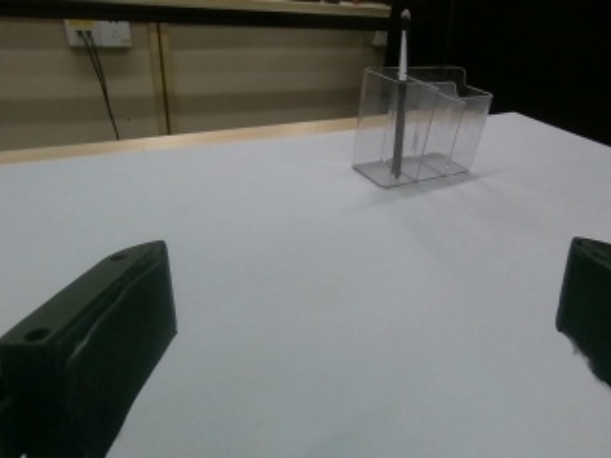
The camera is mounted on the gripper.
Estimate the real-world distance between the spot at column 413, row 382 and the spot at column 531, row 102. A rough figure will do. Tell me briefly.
Looks like 124 centimetres.

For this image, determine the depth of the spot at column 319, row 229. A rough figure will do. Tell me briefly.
It's roughly 33 centimetres from the lens.

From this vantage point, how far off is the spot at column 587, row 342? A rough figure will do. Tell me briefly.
I'd estimate 8 centimetres.

